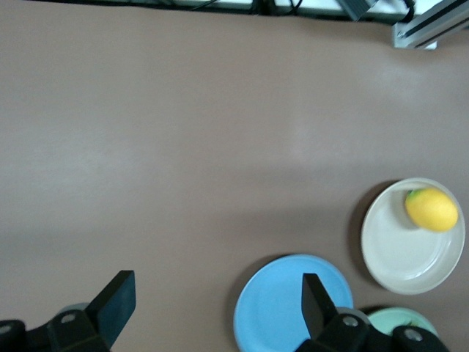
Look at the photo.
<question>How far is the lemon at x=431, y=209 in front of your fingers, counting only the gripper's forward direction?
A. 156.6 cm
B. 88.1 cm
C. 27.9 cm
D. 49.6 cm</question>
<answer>C</answer>
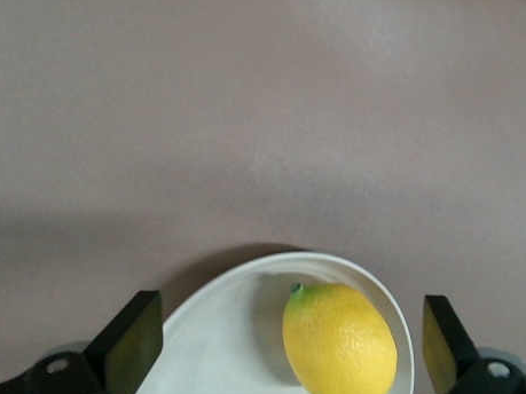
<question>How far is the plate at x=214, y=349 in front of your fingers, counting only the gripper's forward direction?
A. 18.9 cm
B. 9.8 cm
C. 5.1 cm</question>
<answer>B</answer>
